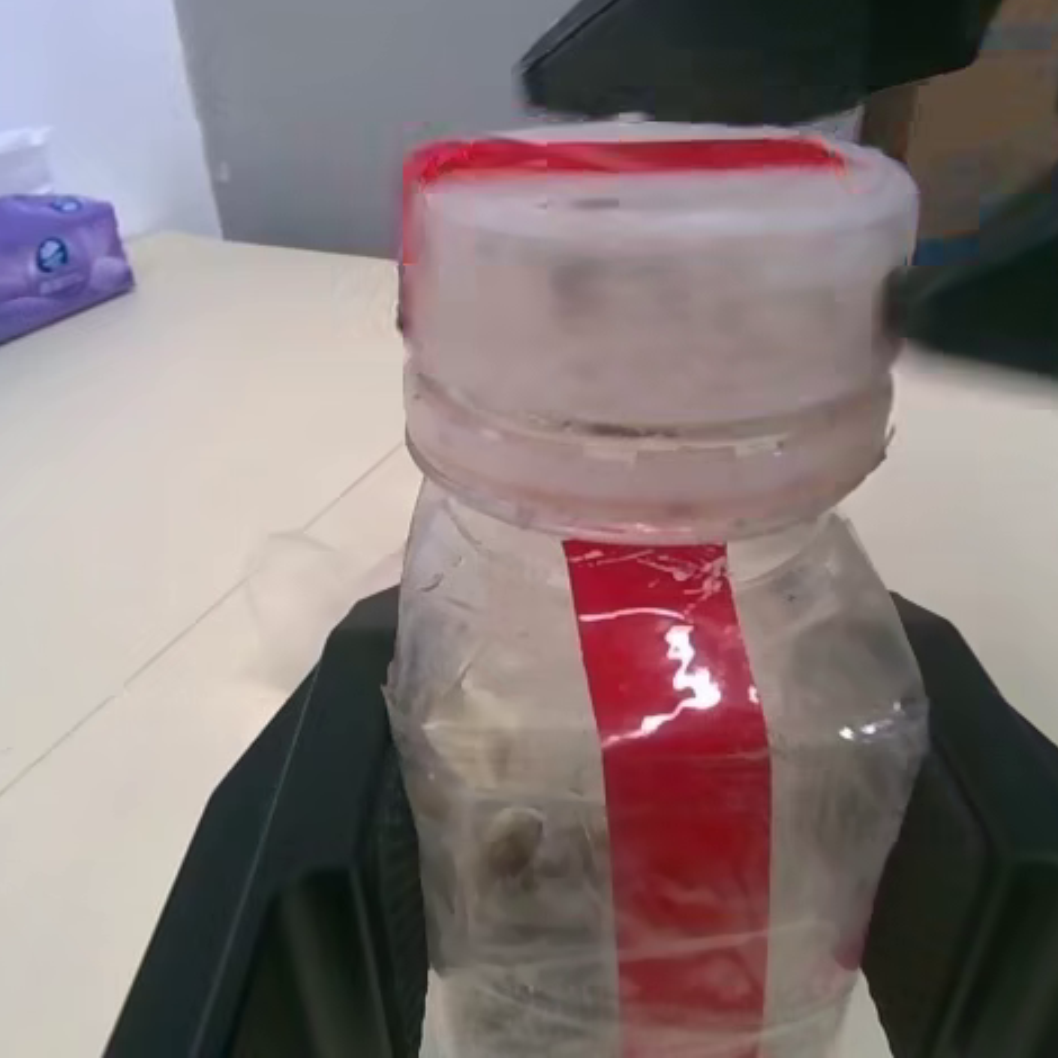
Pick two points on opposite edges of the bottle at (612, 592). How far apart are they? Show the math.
Actual size ≈ 3.8 cm
Endpoints: (404, 592), (885, 592)
Size in pixels = 885 − 404 = 481 px
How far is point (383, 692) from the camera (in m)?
0.07
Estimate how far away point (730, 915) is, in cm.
6.4
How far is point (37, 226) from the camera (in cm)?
56.3
